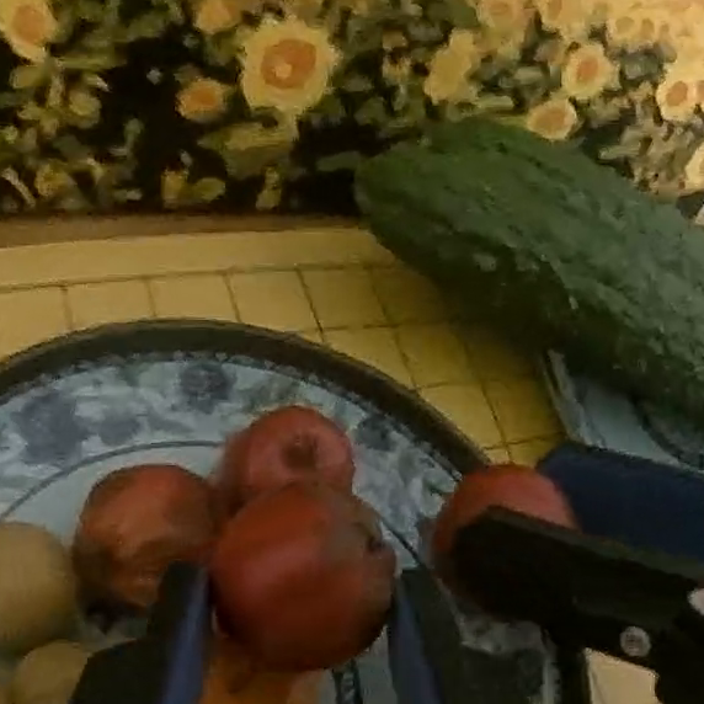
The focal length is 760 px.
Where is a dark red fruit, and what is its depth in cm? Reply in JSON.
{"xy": [297, 559], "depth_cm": 11.0}
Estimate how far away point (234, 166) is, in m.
0.22
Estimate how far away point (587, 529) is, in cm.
15.5
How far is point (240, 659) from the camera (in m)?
0.13
